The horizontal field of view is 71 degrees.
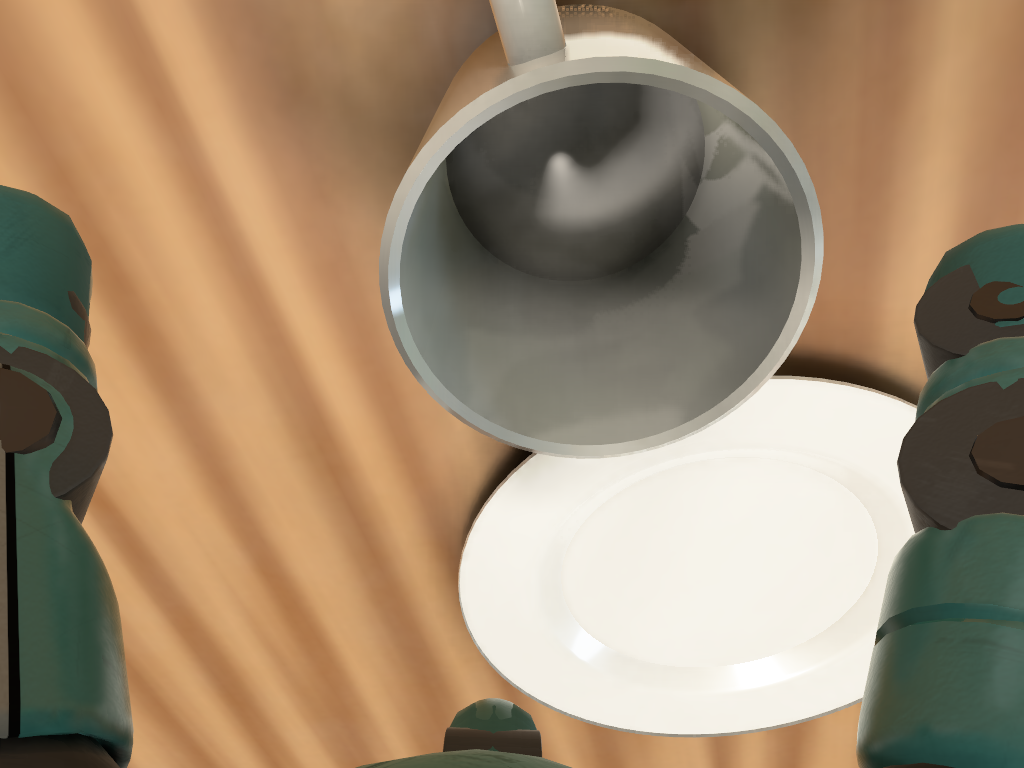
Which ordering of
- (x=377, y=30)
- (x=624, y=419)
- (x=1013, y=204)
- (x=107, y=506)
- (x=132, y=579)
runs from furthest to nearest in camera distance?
(x=132, y=579)
(x=107, y=506)
(x=1013, y=204)
(x=377, y=30)
(x=624, y=419)

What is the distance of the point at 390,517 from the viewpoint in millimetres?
296

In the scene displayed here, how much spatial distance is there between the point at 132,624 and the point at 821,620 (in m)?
0.322

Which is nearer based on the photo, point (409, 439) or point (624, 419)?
point (624, 419)

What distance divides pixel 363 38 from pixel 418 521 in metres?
0.184

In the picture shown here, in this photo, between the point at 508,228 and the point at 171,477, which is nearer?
the point at 508,228

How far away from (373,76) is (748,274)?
0.116 meters

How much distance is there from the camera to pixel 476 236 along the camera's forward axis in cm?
21.8

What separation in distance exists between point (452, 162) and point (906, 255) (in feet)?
0.478

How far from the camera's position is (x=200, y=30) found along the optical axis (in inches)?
7.55

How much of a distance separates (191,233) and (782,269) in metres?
0.177

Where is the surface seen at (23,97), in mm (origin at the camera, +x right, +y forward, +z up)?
(-139, 202, 81)

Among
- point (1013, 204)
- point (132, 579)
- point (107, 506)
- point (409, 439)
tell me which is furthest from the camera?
point (132, 579)

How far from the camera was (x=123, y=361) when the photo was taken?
0.832 ft

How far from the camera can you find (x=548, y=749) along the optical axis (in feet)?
1.308

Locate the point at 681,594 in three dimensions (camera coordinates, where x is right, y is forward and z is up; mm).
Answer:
(75, 314, -93)

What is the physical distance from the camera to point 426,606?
12.94 inches

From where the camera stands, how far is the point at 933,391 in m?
0.085

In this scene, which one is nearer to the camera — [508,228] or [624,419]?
[624,419]

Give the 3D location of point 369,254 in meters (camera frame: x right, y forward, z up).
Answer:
(-0.046, 0.229, 0.042)

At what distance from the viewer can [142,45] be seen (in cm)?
19.4

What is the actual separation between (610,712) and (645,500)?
135 mm

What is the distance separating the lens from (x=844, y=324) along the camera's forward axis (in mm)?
241
